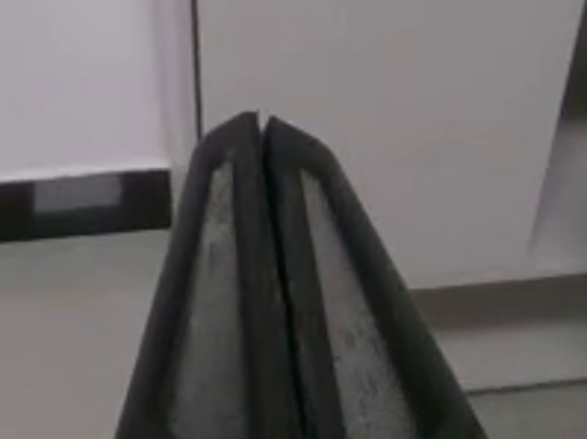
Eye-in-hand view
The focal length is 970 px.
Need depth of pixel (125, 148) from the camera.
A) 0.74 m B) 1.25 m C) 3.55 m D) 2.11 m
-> A) 0.74 m
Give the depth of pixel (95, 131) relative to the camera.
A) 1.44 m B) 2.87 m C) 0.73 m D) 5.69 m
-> C) 0.73 m
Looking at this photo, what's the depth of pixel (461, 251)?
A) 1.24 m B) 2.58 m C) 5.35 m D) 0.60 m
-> D) 0.60 m
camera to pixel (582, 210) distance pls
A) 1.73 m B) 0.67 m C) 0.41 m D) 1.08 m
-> B) 0.67 m
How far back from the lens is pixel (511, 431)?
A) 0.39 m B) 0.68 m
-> B) 0.68 m
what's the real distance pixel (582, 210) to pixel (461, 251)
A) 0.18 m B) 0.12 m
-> B) 0.12 m
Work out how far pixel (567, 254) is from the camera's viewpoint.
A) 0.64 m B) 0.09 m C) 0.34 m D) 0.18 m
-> A) 0.64 m
